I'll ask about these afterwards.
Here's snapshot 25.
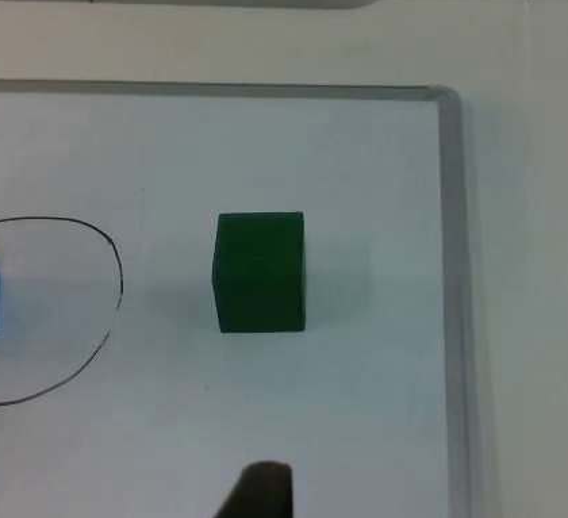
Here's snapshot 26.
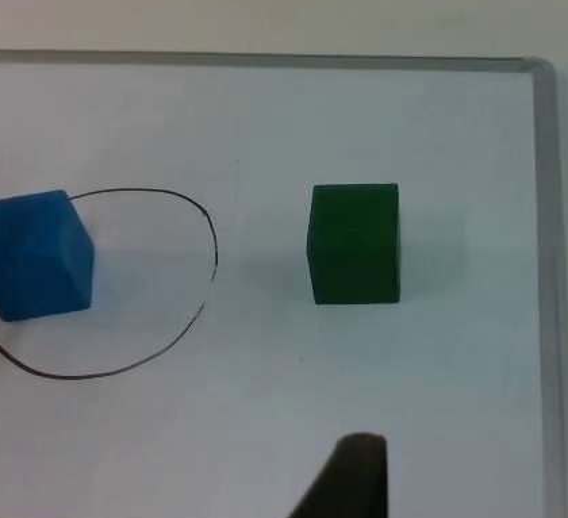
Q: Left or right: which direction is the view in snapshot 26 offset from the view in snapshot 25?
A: left
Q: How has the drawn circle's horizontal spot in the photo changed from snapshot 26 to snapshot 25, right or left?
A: left
